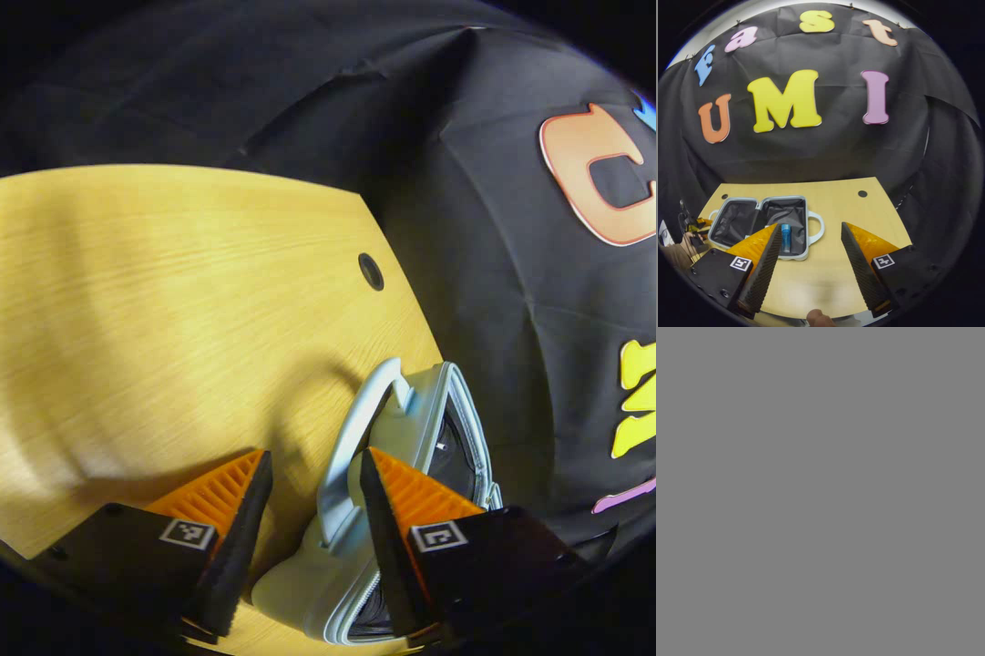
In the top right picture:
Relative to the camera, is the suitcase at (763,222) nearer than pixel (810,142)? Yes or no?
yes

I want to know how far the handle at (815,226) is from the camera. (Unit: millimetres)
500

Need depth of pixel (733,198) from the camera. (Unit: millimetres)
552

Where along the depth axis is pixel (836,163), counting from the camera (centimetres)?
71.9

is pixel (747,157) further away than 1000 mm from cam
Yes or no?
no

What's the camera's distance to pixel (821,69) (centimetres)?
46.1

